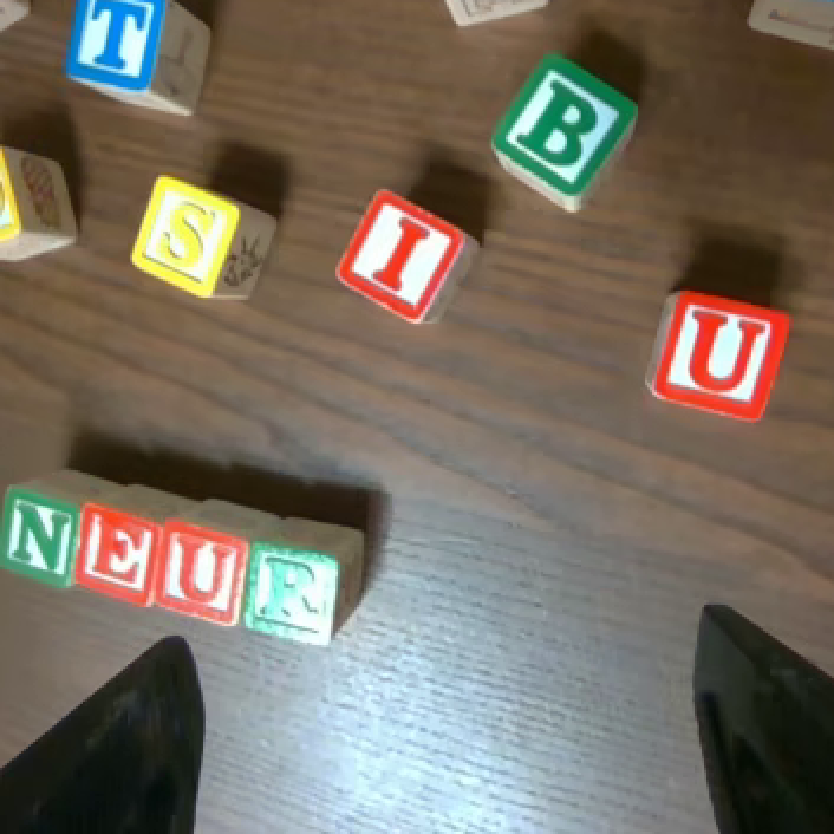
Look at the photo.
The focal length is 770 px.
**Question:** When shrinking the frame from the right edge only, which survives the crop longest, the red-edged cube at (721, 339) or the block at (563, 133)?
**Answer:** the block

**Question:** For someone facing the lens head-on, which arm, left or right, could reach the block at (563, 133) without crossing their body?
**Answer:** left

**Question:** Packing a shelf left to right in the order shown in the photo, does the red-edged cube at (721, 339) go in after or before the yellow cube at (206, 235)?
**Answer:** after

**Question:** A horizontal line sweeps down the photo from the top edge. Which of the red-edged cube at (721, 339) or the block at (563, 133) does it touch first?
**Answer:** the block

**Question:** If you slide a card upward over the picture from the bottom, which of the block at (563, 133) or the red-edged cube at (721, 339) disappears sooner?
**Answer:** the red-edged cube

